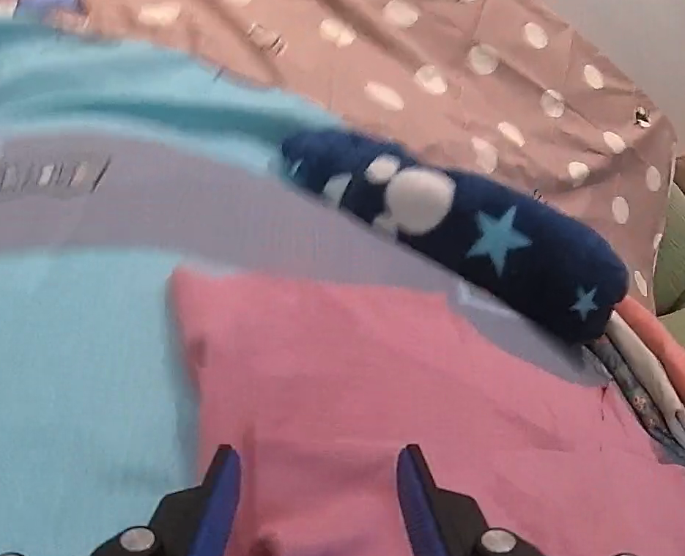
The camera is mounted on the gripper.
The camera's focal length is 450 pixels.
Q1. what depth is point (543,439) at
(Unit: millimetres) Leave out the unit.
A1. 243

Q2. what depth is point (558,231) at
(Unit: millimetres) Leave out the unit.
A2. 360

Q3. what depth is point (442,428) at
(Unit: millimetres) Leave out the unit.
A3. 203

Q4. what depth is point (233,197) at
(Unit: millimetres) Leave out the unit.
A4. 290

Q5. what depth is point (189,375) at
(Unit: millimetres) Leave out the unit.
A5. 166

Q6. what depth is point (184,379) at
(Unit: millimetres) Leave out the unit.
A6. 164

